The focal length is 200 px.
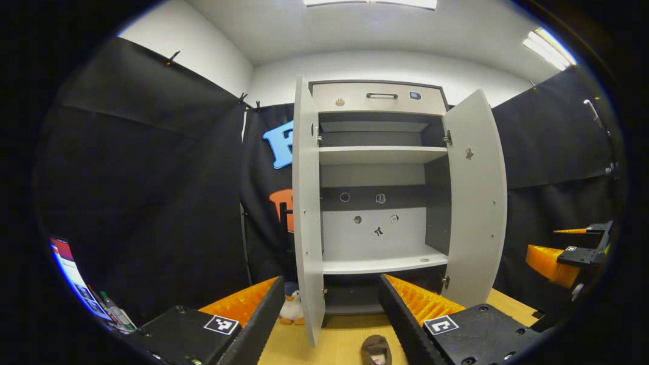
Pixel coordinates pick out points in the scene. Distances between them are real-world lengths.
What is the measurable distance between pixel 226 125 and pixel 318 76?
114.1 cm

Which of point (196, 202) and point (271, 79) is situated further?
point (271, 79)

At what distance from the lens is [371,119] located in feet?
2.411

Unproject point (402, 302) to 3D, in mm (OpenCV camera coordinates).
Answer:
(47, 84, 91)

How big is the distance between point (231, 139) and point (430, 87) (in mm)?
1126

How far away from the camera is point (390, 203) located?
0.877 m

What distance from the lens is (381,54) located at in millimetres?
1652

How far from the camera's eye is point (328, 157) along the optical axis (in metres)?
0.762

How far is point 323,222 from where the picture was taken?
2.925ft

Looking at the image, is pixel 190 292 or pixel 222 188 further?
pixel 222 188

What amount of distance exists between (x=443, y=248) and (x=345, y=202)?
0.497 m

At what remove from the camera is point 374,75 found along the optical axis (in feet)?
5.266

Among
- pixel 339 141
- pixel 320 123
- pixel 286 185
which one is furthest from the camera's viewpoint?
pixel 286 185

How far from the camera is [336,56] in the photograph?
1708mm

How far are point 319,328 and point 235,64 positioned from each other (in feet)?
7.357

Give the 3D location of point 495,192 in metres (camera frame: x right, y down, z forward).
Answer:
(0.430, 0.020, 0.352)

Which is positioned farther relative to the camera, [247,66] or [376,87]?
[247,66]

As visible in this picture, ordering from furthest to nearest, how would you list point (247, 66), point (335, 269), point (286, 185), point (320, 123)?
point (247, 66)
point (286, 185)
point (320, 123)
point (335, 269)

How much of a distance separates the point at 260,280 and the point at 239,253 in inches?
12.11

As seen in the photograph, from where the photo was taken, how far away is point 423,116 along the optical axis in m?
0.668

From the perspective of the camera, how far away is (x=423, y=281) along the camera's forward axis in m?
0.706

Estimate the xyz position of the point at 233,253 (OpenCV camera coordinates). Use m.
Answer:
(-0.570, 0.487, 1.037)

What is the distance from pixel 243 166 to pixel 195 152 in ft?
1.324
